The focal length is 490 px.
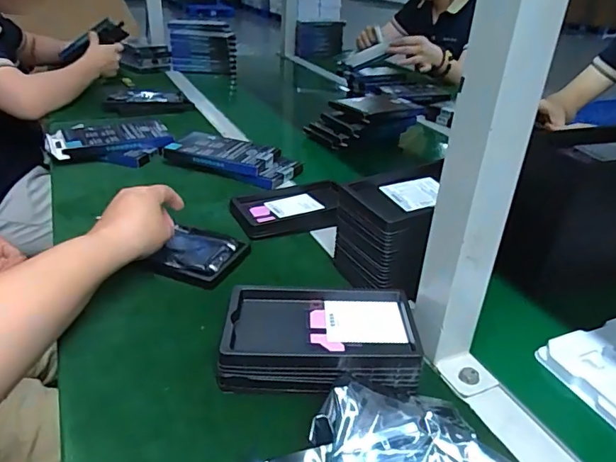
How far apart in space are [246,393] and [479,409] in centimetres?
19.0

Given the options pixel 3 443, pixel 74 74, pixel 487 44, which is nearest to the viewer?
pixel 487 44

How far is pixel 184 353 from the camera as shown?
43.1cm

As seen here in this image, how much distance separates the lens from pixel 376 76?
1.33 m

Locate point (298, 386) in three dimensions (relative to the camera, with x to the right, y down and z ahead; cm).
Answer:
(-0.8, 12.4, 39.1)

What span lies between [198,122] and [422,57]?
25.00 inches

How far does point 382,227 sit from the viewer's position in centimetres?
46.8

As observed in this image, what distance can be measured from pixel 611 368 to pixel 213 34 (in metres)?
1.37

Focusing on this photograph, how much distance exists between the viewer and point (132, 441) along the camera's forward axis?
1.156 ft

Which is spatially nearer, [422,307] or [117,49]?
[422,307]

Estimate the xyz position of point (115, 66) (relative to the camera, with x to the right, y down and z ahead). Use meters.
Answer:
(-0.480, -0.409, 1.219)

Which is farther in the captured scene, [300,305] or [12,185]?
[12,185]

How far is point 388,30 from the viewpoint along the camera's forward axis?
6.598 ft

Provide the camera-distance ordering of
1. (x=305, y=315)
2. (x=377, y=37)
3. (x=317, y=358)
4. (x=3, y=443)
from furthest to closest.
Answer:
(x=377, y=37) → (x=3, y=443) → (x=305, y=315) → (x=317, y=358)

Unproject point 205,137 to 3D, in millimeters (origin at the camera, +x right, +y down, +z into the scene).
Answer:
(-173, -157, 827)

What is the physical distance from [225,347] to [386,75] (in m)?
1.15

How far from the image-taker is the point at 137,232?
18.01 inches

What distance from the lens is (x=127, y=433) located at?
0.36 metres

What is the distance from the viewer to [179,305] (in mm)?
492

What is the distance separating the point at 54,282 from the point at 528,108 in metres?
0.38

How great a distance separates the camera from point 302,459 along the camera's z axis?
1.014ft

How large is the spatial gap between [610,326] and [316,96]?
1.45m
